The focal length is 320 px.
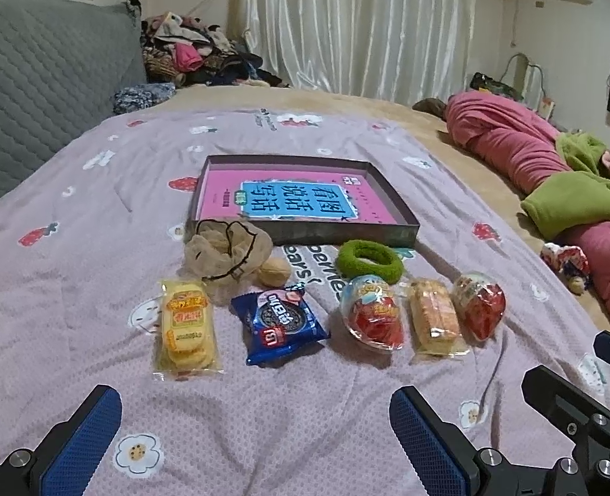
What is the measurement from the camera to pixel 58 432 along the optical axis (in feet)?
0.19

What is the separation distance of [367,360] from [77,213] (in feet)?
1.47

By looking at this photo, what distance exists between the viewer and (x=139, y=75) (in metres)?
1.37

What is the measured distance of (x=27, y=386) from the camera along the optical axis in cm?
17.5

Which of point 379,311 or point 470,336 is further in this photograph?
point 470,336

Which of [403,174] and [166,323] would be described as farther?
[403,174]

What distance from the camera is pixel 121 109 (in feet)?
3.58

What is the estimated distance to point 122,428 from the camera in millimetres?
174

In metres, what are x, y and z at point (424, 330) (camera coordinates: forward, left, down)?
(0.275, -0.111, 0.071)

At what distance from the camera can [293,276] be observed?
1.167 ft

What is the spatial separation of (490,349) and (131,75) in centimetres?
170.7

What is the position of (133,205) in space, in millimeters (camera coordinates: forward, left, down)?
(439, 257, -73)

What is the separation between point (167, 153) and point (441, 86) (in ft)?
10.17

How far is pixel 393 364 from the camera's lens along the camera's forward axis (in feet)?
0.85

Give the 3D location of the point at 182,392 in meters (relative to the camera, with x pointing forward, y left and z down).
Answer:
(0.210, 0.090, 0.107)

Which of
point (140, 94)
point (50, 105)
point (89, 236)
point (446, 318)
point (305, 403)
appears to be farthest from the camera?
point (140, 94)

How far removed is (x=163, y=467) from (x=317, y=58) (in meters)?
2.82

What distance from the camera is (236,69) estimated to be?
1.82 m

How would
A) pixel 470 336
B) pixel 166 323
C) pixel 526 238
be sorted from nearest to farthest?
pixel 166 323 < pixel 470 336 < pixel 526 238

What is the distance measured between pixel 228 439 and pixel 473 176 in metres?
0.86

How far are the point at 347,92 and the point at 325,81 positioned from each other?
238 millimetres

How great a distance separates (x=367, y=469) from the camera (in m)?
0.18

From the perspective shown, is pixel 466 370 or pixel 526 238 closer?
pixel 466 370
